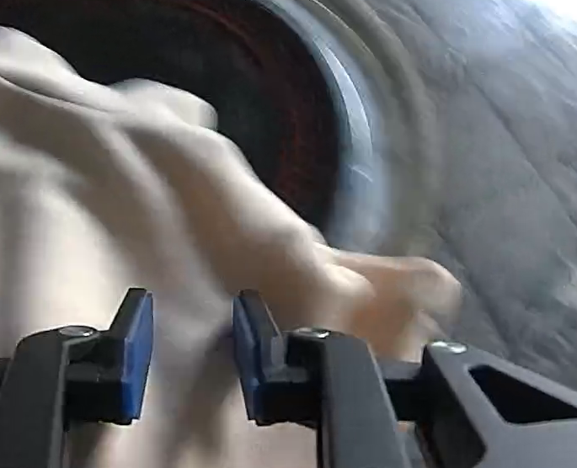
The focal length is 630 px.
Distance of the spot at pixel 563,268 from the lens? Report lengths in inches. 7.9 inches
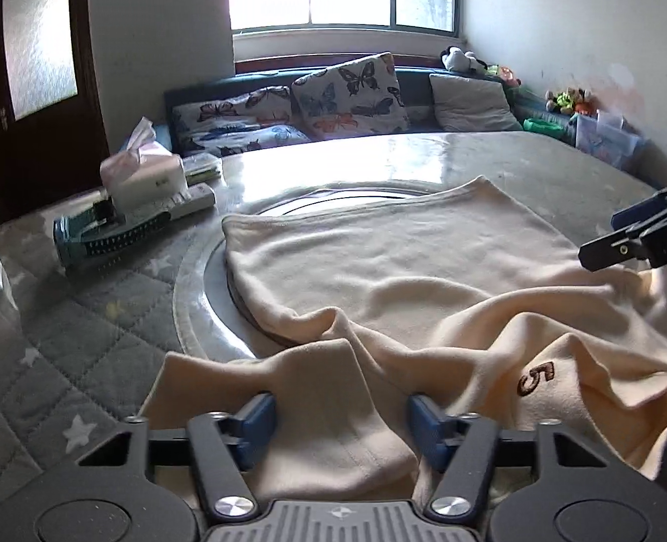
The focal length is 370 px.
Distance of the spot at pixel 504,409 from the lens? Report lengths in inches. 5.4 inches
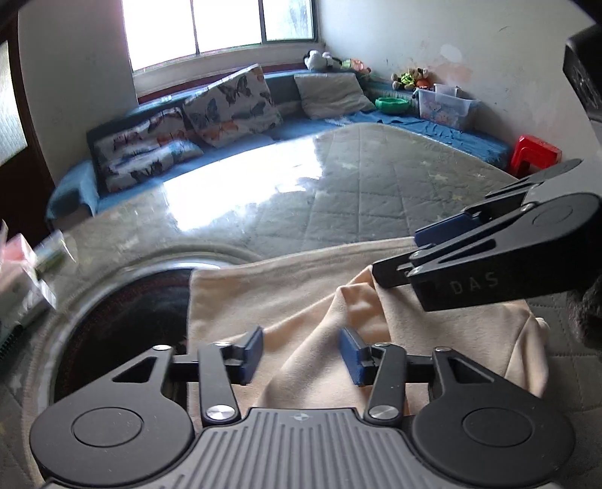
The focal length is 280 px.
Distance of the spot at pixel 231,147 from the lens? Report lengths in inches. 58.5 inches
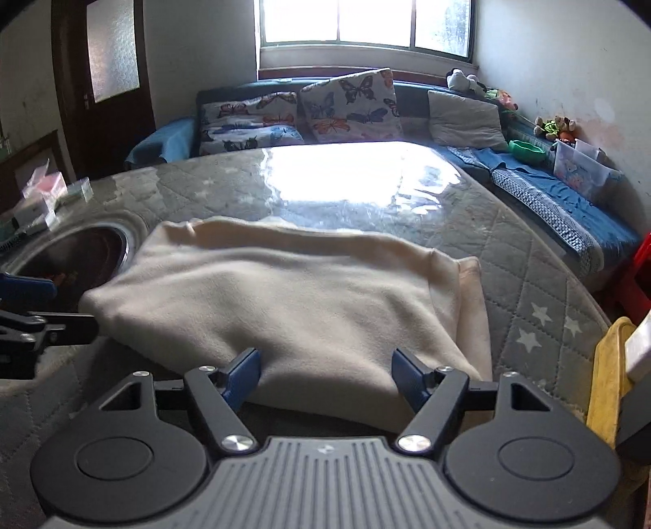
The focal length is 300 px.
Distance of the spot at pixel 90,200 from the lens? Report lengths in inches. 15.8 inches
